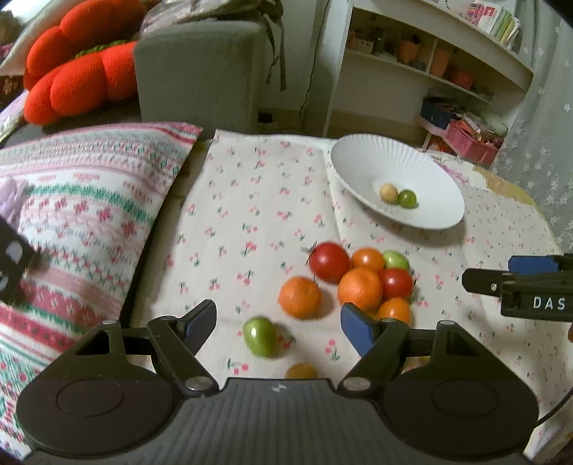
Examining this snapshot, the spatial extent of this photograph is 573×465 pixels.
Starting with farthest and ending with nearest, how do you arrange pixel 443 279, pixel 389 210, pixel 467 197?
pixel 467 197 > pixel 389 210 > pixel 443 279

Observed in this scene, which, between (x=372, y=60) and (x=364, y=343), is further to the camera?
(x=372, y=60)

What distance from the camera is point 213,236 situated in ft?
0.939

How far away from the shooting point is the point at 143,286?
9.23 inches

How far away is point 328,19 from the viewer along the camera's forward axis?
0.714 meters

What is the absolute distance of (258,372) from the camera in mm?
199

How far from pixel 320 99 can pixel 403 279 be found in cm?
88.5

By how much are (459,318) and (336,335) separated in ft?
0.509

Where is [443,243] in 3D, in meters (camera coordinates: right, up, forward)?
(0.228, 0.002, 0.318)

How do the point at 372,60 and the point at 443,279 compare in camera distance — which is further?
the point at 372,60

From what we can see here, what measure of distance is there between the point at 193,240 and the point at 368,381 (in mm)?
250

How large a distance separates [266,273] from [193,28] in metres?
0.363

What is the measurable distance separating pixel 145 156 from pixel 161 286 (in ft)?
0.533

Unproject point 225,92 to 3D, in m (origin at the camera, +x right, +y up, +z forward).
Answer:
(-0.080, 0.233, 0.354)

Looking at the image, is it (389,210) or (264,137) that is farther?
(264,137)

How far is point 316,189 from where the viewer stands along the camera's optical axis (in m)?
0.355

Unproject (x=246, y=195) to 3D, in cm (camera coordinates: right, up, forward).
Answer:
(-4.0, 6.4, 33.6)

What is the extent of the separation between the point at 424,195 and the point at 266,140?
26.5cm

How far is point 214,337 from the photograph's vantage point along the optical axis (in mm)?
214

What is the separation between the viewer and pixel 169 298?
0.230 metres

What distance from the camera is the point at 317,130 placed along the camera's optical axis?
37.75 inches

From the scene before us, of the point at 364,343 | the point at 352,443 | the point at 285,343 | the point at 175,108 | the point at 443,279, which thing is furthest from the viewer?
the point at 175,108

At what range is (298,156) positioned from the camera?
15.99 inches
